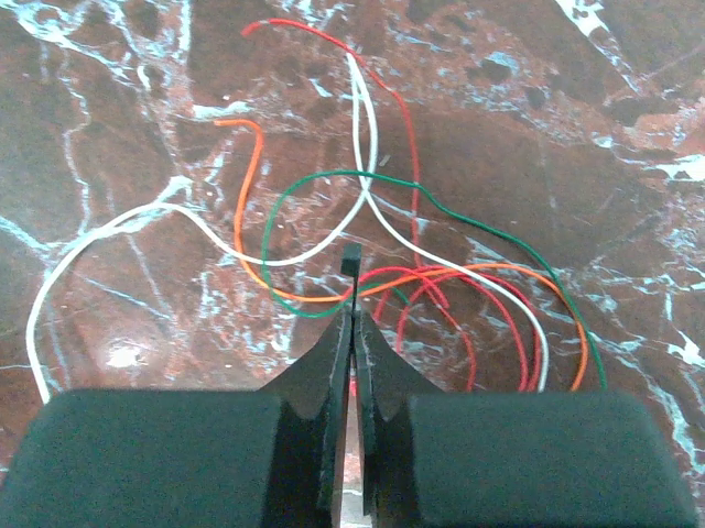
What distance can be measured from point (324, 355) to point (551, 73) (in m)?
0.22

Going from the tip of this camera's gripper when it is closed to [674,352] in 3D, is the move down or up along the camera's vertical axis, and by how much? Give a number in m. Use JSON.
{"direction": "down", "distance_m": 0.026}

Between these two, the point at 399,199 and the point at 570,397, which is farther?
the point at 399,199

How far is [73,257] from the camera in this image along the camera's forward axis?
219 millimetres

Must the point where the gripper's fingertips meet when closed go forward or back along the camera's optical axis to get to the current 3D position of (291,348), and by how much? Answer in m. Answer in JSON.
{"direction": "forward", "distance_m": 0.063}

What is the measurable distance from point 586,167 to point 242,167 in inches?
7.16

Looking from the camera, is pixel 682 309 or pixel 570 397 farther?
pixel 682 309

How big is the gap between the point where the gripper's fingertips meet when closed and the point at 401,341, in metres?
0.07

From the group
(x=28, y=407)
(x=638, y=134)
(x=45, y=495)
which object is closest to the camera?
(x=45, y=495)

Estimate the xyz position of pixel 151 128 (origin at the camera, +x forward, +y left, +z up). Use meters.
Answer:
(0.229, 0.108, 0.074)

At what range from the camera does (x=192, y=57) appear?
0.772ft

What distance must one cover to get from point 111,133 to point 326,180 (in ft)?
0.39

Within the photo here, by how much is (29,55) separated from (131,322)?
0.528ft

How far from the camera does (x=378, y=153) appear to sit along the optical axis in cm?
22.8

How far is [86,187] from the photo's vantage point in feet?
0.74

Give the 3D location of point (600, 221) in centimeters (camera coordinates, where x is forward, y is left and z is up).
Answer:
(22.3, -12.9, 2.3)

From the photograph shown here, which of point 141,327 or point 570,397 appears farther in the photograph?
point 141,327

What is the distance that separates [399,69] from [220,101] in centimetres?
9.8

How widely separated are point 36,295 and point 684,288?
0.33 metres

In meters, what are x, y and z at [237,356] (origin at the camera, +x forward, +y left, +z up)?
(0.212, 0.057, -0.045)

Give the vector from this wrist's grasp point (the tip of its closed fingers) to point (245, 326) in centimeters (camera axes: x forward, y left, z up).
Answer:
(6.5, 4.8, -1.2)

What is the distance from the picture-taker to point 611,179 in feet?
0.74

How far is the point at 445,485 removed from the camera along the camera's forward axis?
3.0 centimetres

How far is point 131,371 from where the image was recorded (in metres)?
0.21

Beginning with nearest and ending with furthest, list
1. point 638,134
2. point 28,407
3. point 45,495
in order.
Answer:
point 45,495, point 28,407, point 638,134

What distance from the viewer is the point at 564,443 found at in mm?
32

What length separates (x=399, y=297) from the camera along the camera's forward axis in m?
0.22
